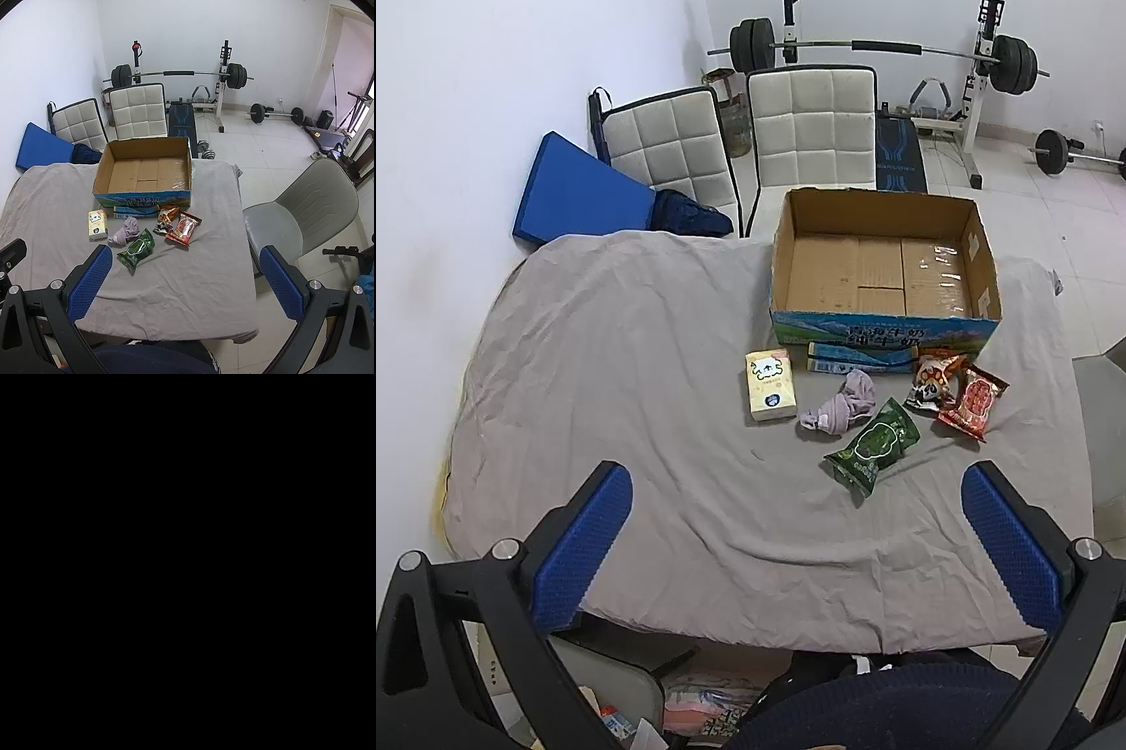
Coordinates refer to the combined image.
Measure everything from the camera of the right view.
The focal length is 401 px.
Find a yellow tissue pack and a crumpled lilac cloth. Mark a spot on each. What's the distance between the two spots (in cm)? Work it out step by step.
Yellow tissue pack: at (771, 385), depth ≈ 52.1 cm
Crumpled lilac cloth: at (842, 408), depth ≈ 51.8 cm
Gap in the image plane ≈ 9.8 cm
Depth gap = 52.1 - 51.8 = 0.3 cm
Distance = √(gap in the image plane² + depth gap²) = √(9.8² + 0.3²) = 9.8 cm
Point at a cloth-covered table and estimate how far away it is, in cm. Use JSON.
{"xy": [611, 373], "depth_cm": 57.4}
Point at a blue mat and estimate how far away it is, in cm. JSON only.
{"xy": [579, 190], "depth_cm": 81.2}
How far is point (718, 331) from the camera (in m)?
0.606
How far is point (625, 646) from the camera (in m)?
0.809
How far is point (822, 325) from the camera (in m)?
0.516
